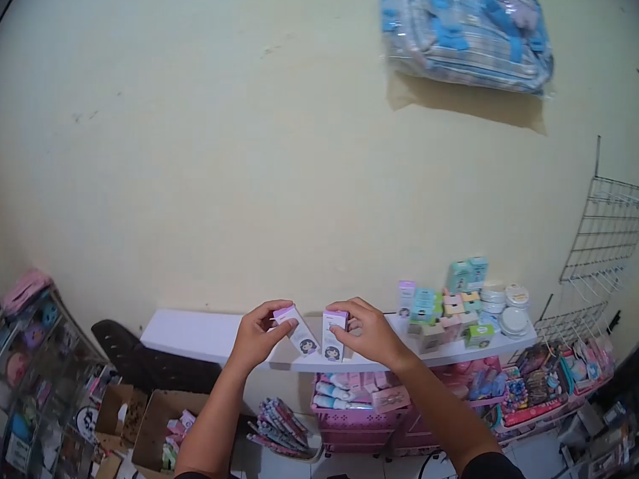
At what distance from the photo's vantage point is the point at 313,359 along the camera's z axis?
58.0cm

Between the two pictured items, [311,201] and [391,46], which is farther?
[311,201]

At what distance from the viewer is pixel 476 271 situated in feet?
1.776

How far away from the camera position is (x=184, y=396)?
89.0 centimetres

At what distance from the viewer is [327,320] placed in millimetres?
445

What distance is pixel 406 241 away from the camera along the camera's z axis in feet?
2.002

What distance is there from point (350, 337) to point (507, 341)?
0.445 m

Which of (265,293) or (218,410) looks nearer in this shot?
(218,410)

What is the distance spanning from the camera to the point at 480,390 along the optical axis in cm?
57.8

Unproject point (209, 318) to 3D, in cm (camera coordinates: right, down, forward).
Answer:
(-34.8, 25.1, 74.5)

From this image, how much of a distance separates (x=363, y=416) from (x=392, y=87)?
107.4cm

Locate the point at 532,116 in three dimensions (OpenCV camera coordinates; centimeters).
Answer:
(44.9, -25.9, 36.4)

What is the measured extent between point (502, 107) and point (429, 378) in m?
0.522

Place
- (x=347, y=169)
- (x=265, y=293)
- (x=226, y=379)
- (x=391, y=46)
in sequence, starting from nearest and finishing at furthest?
(x=391, y=46) → (x=226, y=379) → (x=347, y=169) → (x=265, y=293)

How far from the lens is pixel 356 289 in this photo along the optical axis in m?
0.659

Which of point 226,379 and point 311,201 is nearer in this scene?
point 226,379

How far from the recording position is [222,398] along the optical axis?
341 millimetres

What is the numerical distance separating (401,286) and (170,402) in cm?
108.9

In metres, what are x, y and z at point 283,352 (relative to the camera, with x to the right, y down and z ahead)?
(-0.098, 0.308, 0.660)

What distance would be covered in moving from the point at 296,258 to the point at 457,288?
0.407 metres

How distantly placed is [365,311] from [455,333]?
29.9 centimetres

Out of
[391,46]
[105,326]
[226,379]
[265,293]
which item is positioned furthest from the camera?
[105,326]

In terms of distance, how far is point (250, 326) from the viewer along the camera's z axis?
411 mm
